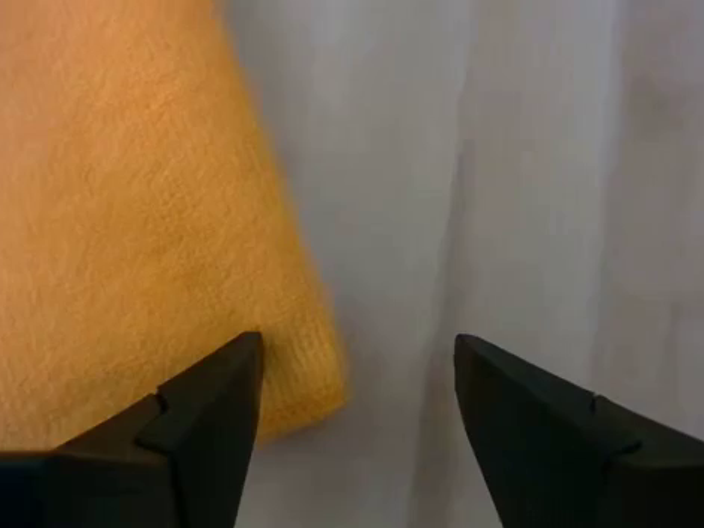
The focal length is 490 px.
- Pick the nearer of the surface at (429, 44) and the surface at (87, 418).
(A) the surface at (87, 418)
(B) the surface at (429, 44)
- (A) the surface at (87, 418)
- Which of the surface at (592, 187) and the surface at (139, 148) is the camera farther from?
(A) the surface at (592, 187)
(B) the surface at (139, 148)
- (A) the surface at (592, 187)
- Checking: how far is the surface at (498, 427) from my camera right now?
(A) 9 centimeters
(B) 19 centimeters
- (A) 9 centimeters
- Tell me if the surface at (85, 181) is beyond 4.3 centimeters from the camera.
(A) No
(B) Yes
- (B) Yes
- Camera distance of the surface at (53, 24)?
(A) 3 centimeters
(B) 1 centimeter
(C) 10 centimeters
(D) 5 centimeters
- (C) 10 centimeters
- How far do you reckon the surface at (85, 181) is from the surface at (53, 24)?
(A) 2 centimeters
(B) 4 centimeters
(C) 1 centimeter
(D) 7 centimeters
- (B) 4 centimeters
